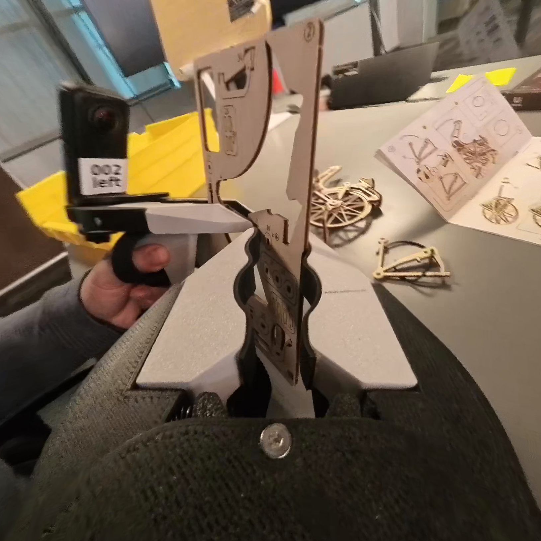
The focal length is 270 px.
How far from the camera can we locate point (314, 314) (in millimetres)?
83

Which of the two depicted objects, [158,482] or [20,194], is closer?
[158,482]

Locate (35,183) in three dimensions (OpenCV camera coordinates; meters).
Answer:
(-1.981, -0.752, 2.286)

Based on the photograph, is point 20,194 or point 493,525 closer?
point 493,525

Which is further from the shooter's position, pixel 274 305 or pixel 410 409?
pixel 274 305

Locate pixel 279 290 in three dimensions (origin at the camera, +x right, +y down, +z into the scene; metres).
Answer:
(0.005, 0.010, 0.140)

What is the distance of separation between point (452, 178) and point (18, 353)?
0.41 metres

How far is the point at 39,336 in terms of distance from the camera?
9.27 inches

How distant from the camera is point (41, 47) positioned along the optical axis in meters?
2.02

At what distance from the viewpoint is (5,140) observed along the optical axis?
210.9 centimetres

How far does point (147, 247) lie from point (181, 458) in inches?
6.03

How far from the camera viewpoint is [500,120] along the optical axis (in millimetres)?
252

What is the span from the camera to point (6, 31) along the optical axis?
1.90 meters

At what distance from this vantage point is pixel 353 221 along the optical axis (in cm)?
24.6

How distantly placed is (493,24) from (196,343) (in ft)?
8.50

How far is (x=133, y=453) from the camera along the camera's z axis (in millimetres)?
52

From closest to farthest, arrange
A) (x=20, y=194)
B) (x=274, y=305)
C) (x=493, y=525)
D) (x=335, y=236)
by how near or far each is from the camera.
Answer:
(x=493, y=525)
(x=274, y=305)
(x=335, y=236)
(x=20, y=194)

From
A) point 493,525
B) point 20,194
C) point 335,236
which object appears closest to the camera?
point 493,525

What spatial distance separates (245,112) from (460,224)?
0.642 feet

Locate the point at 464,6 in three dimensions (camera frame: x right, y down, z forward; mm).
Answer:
(2976, -4059, 3756)

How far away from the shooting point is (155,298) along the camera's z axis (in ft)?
0.72

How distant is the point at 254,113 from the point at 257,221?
0.05 meters

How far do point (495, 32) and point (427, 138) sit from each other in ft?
7.59
